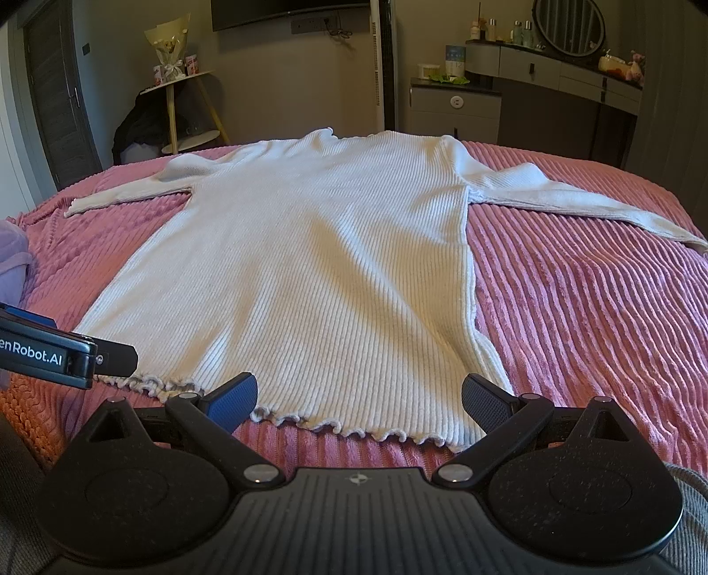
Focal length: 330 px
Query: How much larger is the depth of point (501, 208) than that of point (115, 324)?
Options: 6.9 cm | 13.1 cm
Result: 13.1 cm
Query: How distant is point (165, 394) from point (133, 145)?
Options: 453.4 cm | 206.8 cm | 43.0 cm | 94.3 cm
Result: 206.8 cm
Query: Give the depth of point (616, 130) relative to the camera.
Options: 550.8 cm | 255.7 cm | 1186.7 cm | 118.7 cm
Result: 118.7 cm
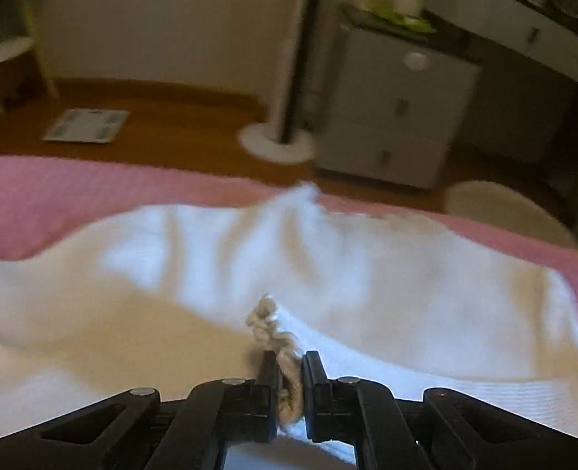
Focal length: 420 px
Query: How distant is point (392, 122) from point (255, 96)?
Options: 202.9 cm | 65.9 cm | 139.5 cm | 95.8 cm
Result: 65.9 cm
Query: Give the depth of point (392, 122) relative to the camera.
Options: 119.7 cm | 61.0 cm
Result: 119.7 cm
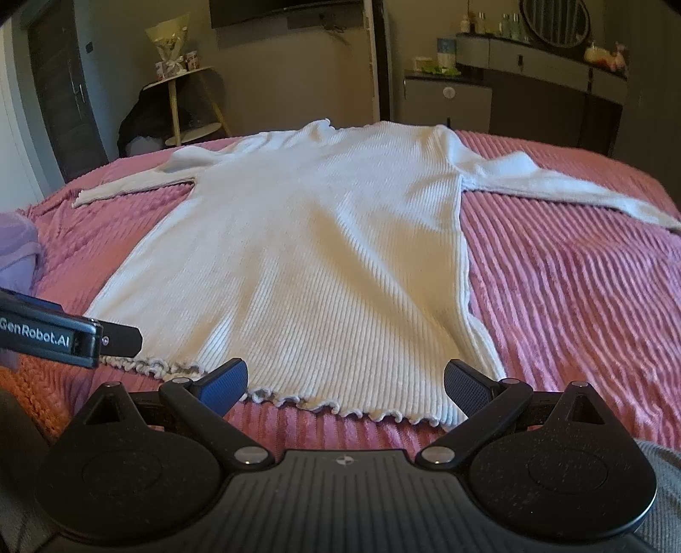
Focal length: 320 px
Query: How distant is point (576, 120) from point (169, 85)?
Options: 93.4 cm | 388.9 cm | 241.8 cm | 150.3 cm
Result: 241.8 cm
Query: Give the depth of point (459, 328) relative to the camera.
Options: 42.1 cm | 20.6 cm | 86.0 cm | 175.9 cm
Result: 20.6 cm
